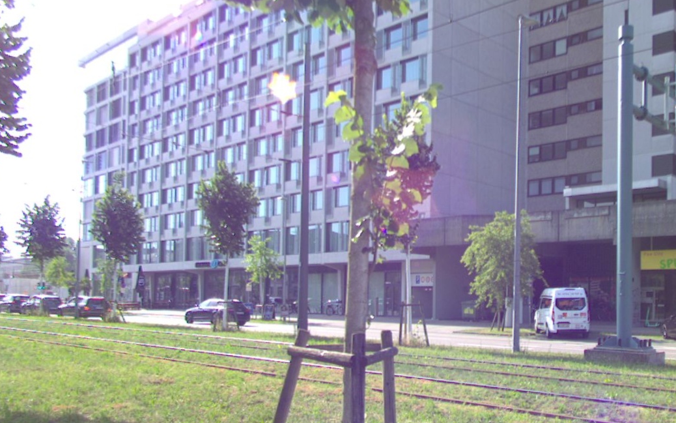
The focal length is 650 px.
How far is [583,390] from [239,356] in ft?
27.8

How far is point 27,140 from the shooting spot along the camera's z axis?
1154 cm

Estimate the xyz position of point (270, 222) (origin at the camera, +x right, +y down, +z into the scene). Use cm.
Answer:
(-591, 104, 6032)

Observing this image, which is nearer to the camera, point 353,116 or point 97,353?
point 353,116

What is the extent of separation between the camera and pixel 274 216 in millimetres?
60907

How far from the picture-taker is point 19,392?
926cm

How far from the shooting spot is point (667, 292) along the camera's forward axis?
124 ft

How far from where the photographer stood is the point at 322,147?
55.2 m

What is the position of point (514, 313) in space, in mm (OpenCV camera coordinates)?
(4482, 2510, 15984)

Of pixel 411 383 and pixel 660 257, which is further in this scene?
pixel 660 257

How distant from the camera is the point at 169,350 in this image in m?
16.8

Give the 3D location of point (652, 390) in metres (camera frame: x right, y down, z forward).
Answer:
(4.67, 2.56, 8.94)

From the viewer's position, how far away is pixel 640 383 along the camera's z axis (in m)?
9.88

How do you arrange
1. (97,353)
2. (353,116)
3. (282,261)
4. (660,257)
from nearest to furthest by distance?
(353,116), (97,353), (660,257), (282,261)

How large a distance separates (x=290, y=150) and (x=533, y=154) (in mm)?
21080

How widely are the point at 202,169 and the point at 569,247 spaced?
4078cm

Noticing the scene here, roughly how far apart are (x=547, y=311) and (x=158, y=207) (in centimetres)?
5584

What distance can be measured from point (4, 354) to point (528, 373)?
12.2 metres

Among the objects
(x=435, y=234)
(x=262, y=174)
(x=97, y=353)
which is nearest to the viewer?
(x=97, y=353)

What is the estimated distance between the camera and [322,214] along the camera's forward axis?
54.4m

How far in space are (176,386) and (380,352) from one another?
23.2ft

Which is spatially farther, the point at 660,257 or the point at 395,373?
the point at 660,257

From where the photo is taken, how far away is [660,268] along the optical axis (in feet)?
108
